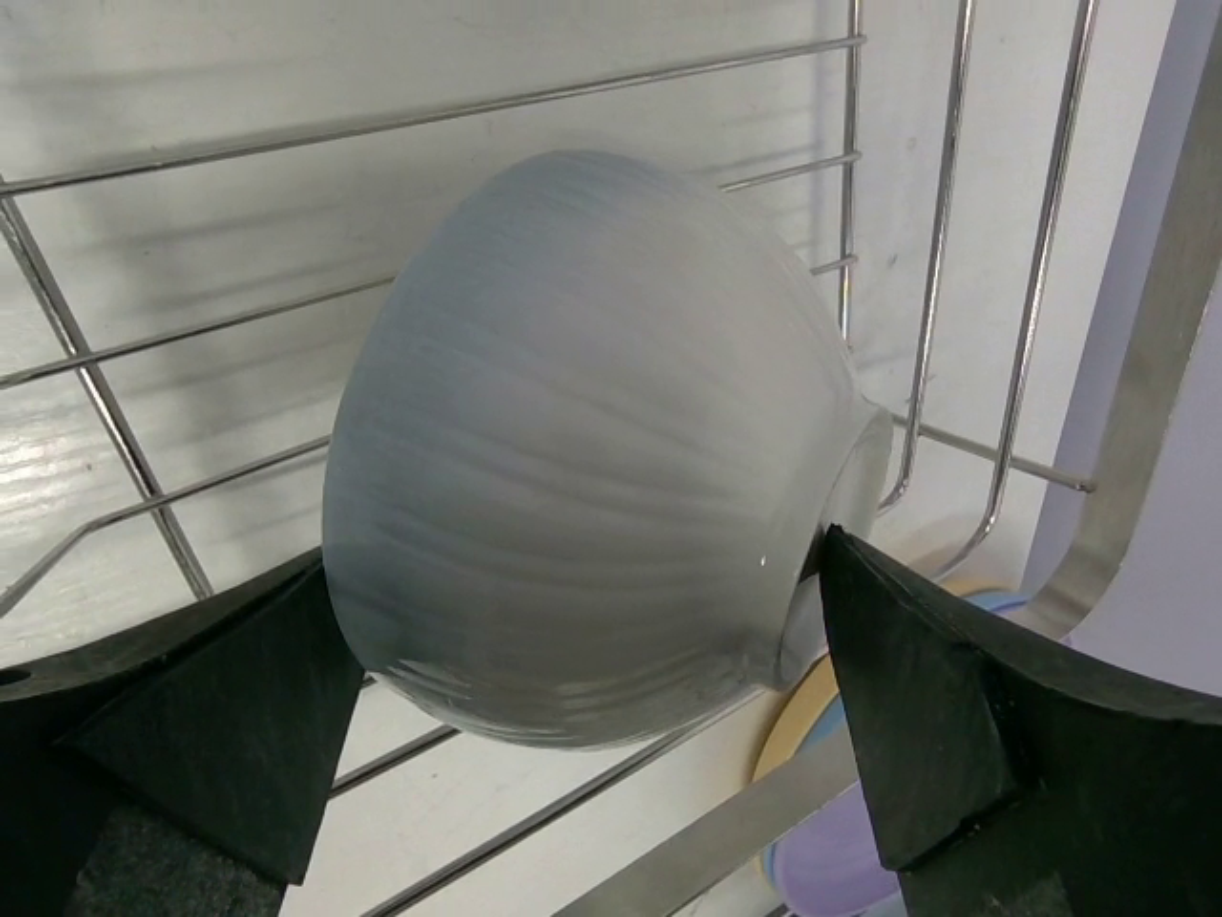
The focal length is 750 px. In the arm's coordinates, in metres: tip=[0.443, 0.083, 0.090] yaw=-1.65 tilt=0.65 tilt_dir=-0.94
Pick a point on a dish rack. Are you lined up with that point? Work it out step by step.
Dish rack: at (659, 883)
Where the gripper would land if lowered vertically: (599, 548)
Offset right in the image ≈ -0.002 m
Offset up in the image ≈ -0.069 m
Image right, in the arm's axes = (cos(yaw), sin(yaw)) = (cos(-1.65), sin(-1.65)) = (-0.079, -0.997)
Image up, in the arm's axes = (-sin(yaw), cos(yaw)) = (0.997, -0.079)
Move = offset right × image right + offset up × image up = -0.002 × (-0.079, -0.997) + (-0.069) × (0.997, -0.079) = (-0.069, 0.007) m
Target = tip + move = (0.443, 0.083) + (-0.069, 0.007) = (0.374, 0.090) m
Distance to move = √((-0.069)² + 0.007²) = 0.069 m
Lined up (within 0.02 m)? 0.069 ≥ 0.02, so no
